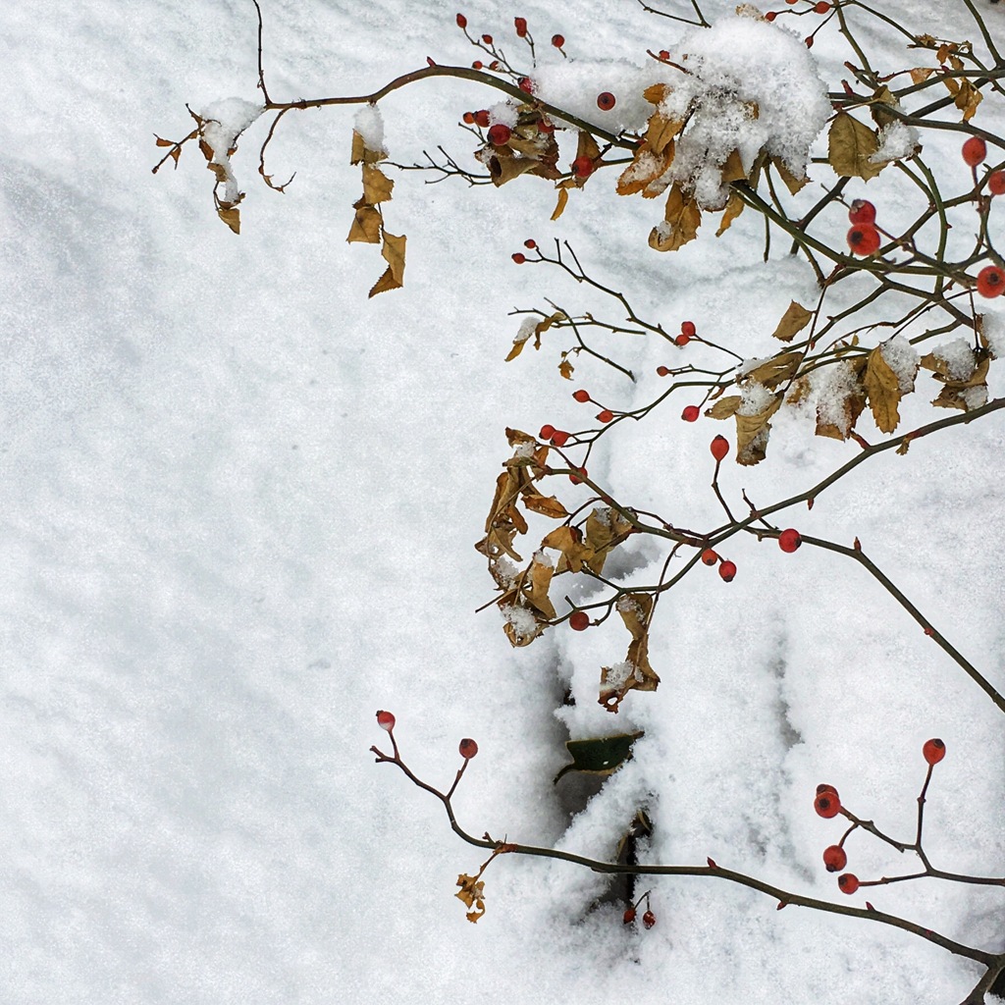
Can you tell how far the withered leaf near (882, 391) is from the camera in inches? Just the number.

27.8

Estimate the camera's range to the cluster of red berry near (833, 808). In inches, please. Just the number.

26.8

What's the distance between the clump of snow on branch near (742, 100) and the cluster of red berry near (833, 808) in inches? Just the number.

14.2

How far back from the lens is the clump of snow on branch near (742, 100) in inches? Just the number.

26.2

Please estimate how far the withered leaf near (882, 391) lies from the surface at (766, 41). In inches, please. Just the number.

7.5

